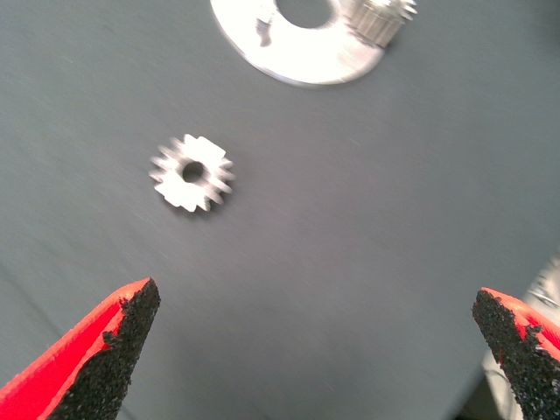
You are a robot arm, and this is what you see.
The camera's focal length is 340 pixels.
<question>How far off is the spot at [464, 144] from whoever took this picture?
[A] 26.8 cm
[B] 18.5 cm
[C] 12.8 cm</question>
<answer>[A] 26.8 cm</answer>
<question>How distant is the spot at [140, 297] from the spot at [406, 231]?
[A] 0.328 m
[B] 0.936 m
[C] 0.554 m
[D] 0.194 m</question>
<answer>[D] 0.194 m</answer>
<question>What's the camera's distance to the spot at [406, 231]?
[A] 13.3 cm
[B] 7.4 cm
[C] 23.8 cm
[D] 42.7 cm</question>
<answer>[C] 23.8 cm</answer>
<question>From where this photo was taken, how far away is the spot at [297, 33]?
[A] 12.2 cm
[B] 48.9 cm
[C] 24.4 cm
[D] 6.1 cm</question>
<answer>[C] 24.4 cm</answer>
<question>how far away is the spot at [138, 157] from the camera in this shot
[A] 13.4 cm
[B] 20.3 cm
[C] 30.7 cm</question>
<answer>[B] 20.3 cm</answer>
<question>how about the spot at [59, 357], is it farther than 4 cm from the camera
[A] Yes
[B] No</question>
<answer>[A] Yes</answer>
